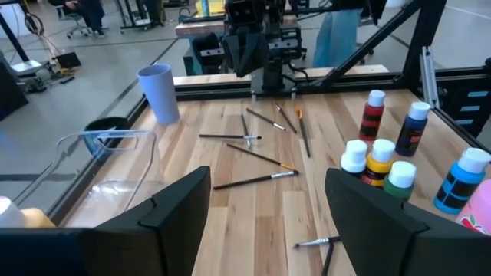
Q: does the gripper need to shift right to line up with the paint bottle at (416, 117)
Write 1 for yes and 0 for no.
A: 1
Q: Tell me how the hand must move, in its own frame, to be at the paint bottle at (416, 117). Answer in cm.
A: right by 27.4 centimeters, down by 5.0 centimeters, forward by 30.6 centimeters
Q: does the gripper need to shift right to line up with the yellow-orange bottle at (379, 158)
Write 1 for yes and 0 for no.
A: 1
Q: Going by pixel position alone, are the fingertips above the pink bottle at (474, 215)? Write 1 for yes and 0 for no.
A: 1
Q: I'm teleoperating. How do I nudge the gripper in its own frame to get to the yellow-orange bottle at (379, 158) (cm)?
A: right by 17.1 centimeters, down by 8.4 centimeters, forward by 21.5 centimeters
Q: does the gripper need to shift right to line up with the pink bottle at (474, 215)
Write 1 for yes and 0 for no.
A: 1
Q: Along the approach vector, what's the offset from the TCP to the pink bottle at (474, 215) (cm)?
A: 9.3 centimeters
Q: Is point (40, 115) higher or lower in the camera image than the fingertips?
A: higher
